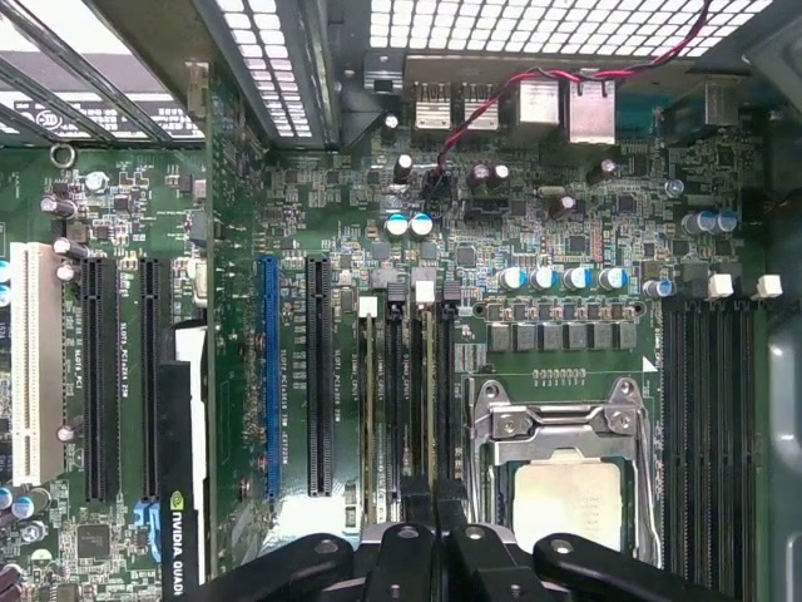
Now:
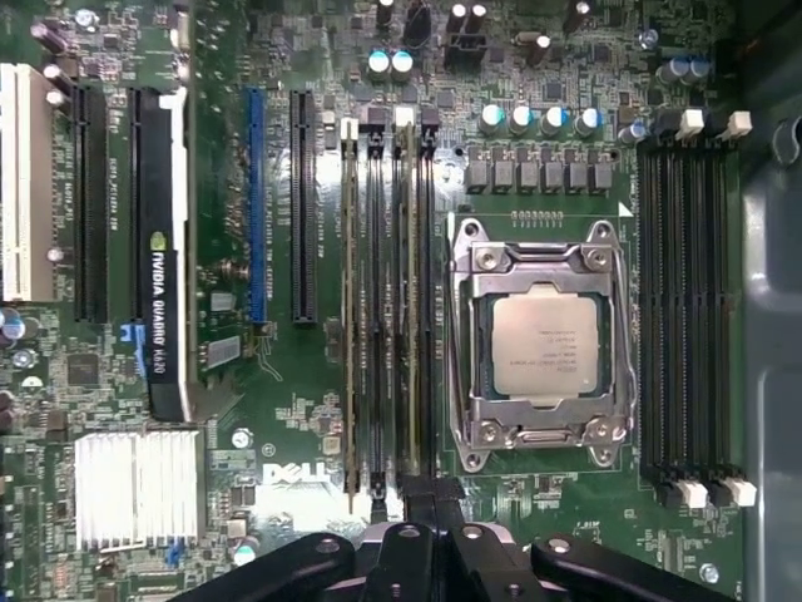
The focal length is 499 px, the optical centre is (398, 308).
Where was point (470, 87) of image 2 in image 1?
[491, 241]
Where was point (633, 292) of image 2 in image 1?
[657, 449]
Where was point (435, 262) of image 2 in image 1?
[455, 424]
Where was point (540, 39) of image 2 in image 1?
[565, 200]
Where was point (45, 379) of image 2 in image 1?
[55, 551]
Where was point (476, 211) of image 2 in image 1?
[497, 371]
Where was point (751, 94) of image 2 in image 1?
[779, 247]
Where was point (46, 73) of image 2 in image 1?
[57, 247]
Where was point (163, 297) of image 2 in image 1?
[182, 557]
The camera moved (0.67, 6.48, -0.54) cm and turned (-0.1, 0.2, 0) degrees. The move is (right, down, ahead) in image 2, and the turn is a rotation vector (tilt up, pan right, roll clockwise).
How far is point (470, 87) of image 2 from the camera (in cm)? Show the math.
Match in image 1: (491, 241)
Lens distortion: small
Without the rotation = (491, 241) rotated by (0.1, -0.2, 0) degrees = (489, 240)
Parallax in y = 240 − 87 = 153 px
Pixels from centre = 240 − 308 = -68 px
Depth = (focal length × move down − pixels from centre × move ahead) ÷ parallax = (499 × 6.48 − (-68) × (-0.54)) ÷ 153 = (3233.52 − 36.72) ÷ 153 = 3196.8 ÷ 153 = 20.9 cm
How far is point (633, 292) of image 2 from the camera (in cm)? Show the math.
Match in image 1: (657, 449)
Lens distortion: small
Without the rotation = (657, 449) rotated by (0.1, -0.2, 0) degrees = (655, 448)
Parallax in y = 448 − 292 = 156 px
Pixels from centre = 448 − 308 = 140 px
Depth = (focal length × move down − pixels from centre × move ahead) ÷ parallax = (499 × 6.48 − 140 × (-0.54)) ÷ 156 = (3233.52 − (-75.6)) ÷ 156 = 3309.12 ÷ 156 = 21.2 cm
